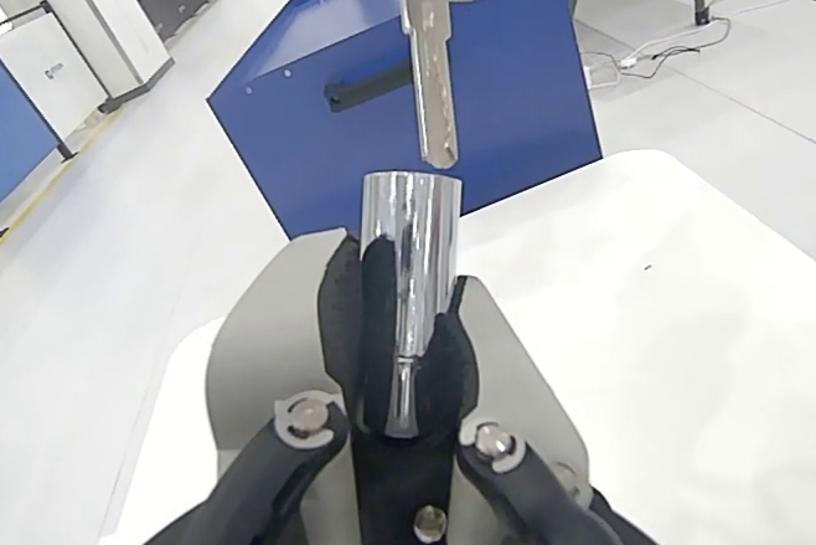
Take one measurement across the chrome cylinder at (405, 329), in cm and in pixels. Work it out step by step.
Physical span: about 4.9 cm
Opposite edges: (401, 437), (412, 173)
Apparent span = sqrt((412 - 401)^2 + (437 - 173)^2) = 264 px
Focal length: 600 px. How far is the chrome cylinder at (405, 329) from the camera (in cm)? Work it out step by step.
Depth = focal length * physical span / apparent span = 600 * 4.9 / 264 = 11.1 cm
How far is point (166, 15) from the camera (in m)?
6.90
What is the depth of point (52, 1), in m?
5.31
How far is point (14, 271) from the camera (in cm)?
319.3
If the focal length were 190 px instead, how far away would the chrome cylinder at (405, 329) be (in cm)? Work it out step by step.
Depth = focal length * physical span / apparent span = 190 * 4.9 / 264 = 3.5 cm
